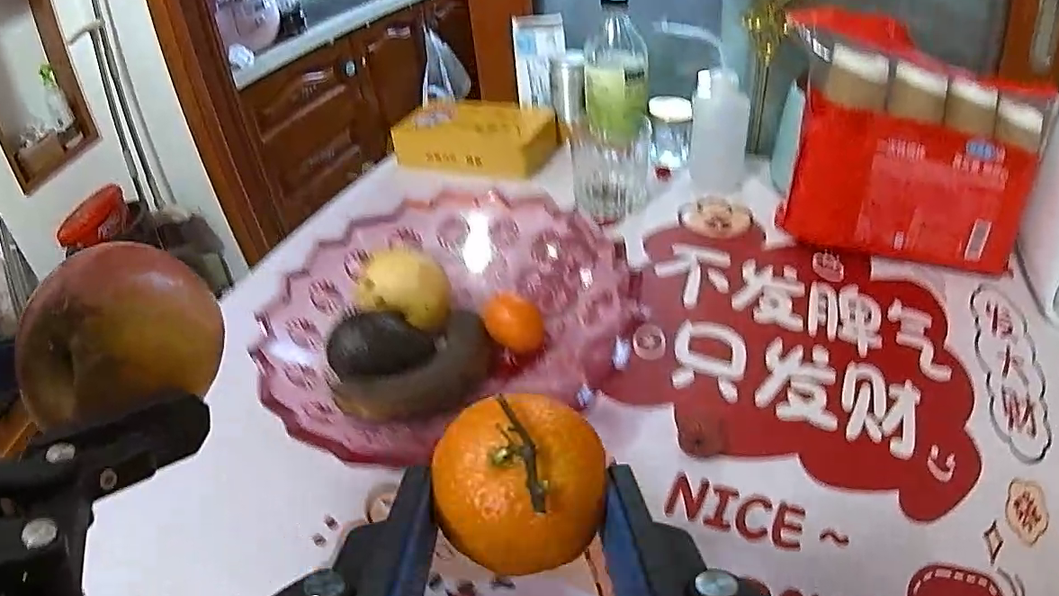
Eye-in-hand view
With pixel columns counted from the left edge, is the red pack's column minus the centre column negative or positive?
=> positive
Horizontally in the camera view, the space between the red pack and the orange near column 517, row 465 lies on which side of the red pack, left or right?
=> left
Suppose a lens blur is added that grows stronger with distance from the camera. Which of the red pack or the orange near column 517, row 465 would be less blurred?
=> the orange
If a depth map placed the red pack at the distance where the orange near column 517, row 465 really is, would the mapped distance for the red pack be too low or too high?
=> too low
